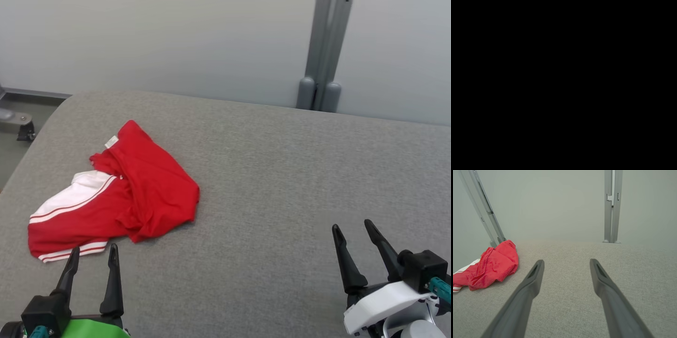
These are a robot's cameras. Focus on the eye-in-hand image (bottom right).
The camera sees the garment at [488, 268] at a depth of 32.9cm.
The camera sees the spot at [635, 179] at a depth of 51.3cm.
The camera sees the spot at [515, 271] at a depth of 33.8cm.
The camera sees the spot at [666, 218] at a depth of 53.5cm.
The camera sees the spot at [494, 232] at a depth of 110.0cm.
